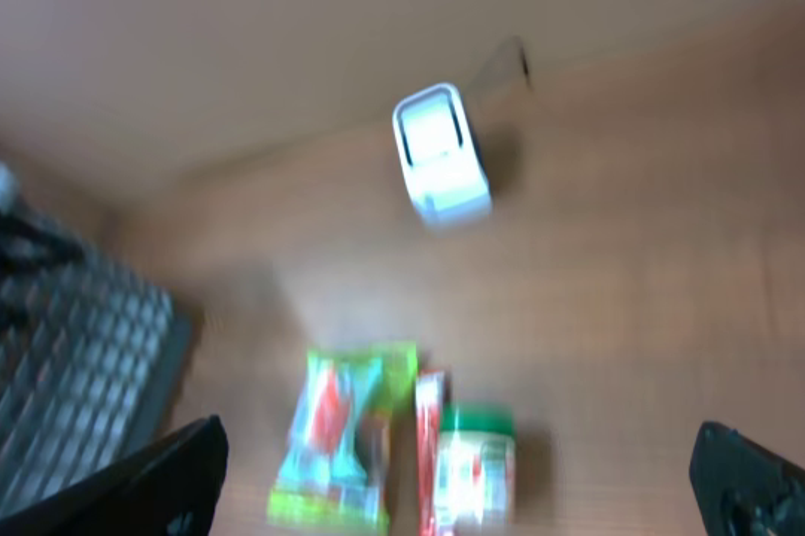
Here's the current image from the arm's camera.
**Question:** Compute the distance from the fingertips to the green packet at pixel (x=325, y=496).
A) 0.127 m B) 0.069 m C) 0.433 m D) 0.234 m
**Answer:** C

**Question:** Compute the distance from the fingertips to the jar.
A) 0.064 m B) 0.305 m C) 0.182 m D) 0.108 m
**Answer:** B

